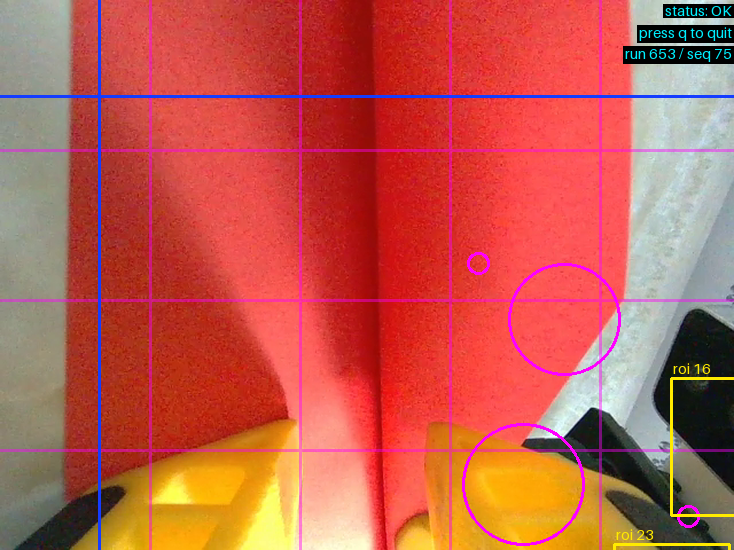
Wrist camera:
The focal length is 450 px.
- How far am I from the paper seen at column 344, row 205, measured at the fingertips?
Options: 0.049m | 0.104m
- 0.049m
